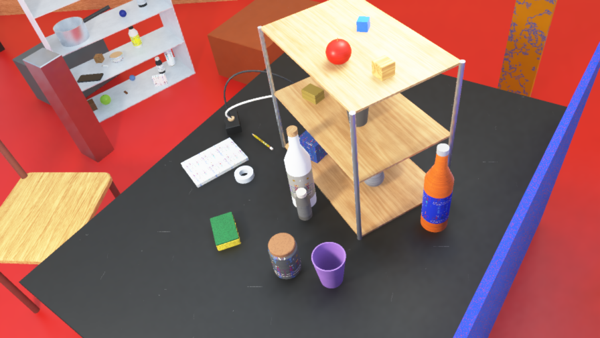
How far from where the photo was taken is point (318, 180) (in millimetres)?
1553

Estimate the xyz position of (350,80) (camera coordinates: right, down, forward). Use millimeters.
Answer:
(120, -210, 1130)

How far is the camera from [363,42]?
123.8cm

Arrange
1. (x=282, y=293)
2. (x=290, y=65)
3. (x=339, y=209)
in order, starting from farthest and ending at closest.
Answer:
(x=290, y=65) > (x=339, y=209) > (x=282, y=293)

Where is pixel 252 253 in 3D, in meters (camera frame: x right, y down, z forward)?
(-0.141, 0.249, 1.393)

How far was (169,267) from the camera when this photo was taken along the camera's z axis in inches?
54.93

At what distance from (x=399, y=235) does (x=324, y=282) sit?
0.894ft

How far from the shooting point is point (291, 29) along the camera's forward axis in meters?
1.33

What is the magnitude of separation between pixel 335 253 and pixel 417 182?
1.308 feet

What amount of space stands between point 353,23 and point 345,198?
523 millimetres

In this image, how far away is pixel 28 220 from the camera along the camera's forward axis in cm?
184.4

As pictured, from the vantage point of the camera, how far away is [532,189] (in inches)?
40.70

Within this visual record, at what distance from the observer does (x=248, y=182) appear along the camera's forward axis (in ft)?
5.24

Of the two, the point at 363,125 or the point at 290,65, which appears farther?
the point at 290,65

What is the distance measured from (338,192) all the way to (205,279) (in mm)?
484

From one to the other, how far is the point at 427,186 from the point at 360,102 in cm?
33.5

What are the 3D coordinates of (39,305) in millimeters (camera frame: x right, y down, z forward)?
(-1159, 607, 2113)

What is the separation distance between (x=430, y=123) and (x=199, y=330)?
84.6 cm

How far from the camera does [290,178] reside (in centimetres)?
139.9

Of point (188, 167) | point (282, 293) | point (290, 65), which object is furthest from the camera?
point (290, 65)

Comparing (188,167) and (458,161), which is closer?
(458,161)

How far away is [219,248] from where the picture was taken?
140.6cm

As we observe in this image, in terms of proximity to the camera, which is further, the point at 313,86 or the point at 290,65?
the point at 290,65
